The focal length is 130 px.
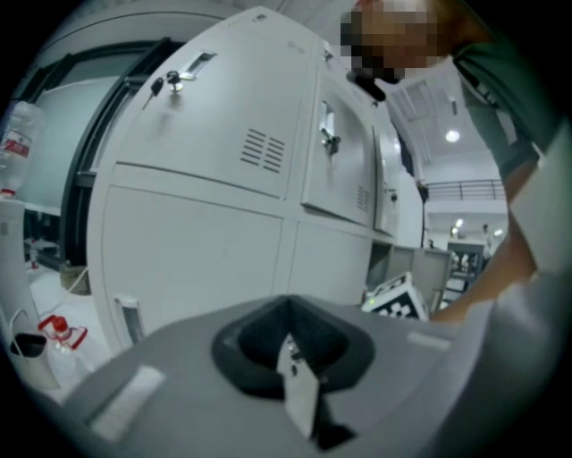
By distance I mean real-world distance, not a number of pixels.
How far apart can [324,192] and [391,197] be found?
28.7 centimetres

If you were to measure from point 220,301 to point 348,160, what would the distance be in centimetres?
39.3

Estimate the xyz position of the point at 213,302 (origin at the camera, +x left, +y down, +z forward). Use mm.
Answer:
(106, 106, 166)

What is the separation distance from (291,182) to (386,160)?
1.507 ft

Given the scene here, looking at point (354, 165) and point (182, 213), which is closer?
point (182, 213)

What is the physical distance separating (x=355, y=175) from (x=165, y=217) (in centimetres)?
39.5

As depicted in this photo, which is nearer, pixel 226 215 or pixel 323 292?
pixel 226 215

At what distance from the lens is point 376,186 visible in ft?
1.275

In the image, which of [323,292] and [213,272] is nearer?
[213,272]

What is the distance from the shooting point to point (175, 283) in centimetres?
14.0

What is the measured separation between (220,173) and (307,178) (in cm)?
14.6

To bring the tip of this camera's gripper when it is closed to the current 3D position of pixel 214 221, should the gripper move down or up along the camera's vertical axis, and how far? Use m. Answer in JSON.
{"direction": "up", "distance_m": 0.064}

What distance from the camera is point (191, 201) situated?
0.149m

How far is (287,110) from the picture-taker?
0.694 feet

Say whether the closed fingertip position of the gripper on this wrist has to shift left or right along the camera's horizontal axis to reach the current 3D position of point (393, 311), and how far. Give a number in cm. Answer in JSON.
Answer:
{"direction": "right", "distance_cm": 12.1}

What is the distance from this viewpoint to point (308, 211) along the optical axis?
0.245 m

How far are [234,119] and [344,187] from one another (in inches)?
10.07

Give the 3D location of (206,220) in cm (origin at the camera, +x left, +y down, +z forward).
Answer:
(10.5, -1.2, 16.1)

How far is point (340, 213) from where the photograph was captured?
0.280 metres

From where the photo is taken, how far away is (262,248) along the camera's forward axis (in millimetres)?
203

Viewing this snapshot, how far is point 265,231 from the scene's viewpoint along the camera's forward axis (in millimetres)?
204

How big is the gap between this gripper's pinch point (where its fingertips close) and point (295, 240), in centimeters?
12.7

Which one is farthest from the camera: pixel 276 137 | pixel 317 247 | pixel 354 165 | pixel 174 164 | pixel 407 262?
pixel 407 262

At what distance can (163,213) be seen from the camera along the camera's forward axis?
131mm

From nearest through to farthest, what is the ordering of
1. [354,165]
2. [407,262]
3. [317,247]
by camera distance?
[317,247] < [354,165] < [407,262]

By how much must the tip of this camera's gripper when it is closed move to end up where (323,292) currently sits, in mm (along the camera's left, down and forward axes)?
(-73, 87, 165)

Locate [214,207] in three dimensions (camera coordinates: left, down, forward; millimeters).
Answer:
(96, -30, 165)
